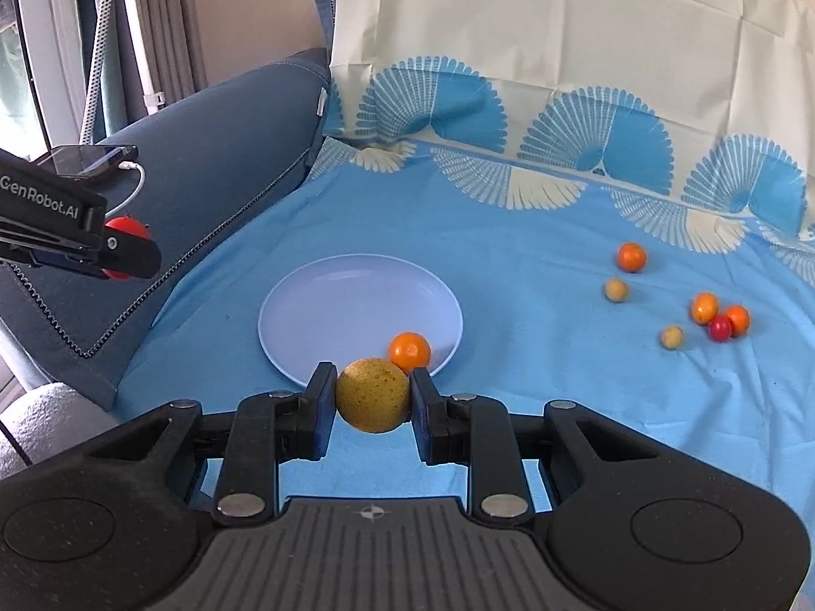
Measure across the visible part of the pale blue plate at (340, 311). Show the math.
Physical size: about 19.5 cm
Edges: (258, 325), (460, 309)
Apparent size = sqrt((460 - 258)^2 + (325 - 309)^2) = 203 px
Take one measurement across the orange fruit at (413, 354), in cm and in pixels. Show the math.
Physical size: about 3.7 cm
Edges: (393, 339), (427, 365)
Apparent size = sqrt((427 - 393)^2 + (365 - 339)^2) = 43 px
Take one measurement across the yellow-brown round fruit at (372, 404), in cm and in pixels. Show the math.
Physical size: about 2.1 cm
Edges: (372, 358), (372, 432)
Apparent size = 432 - 358 = 74 px
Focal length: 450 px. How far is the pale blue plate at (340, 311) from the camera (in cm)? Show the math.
Distance = focal length * physical size / apparent size = 450 * 19.5 / 203 = 43.2 cm
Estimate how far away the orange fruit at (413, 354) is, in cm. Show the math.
Distance = focal length * physical size / apparent size = 450 * 3.7 / 43 = 38.7 cm
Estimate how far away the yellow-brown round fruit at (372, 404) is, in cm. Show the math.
Distance = focal length * physical size / apparent size = 450 * 2.1 / 74 = 12.8 cm
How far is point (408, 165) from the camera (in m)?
0.711
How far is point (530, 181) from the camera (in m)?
0.659
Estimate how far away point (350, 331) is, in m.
0.431
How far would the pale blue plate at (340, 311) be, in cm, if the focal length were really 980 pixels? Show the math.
Distance = focal length * physical size / apparent size = 980 * 19.5 / 203 = 94.1 cm
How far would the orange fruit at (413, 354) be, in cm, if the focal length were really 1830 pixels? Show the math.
Distance = focal length * physical size / apparent size = 1830 * 3.7 / 43 = 157.5 cm
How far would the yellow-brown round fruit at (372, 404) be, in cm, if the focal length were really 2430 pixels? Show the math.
Distance = focal length * physical size / apparent size = 2430 * 2.1 / 74 = 69.0 cm
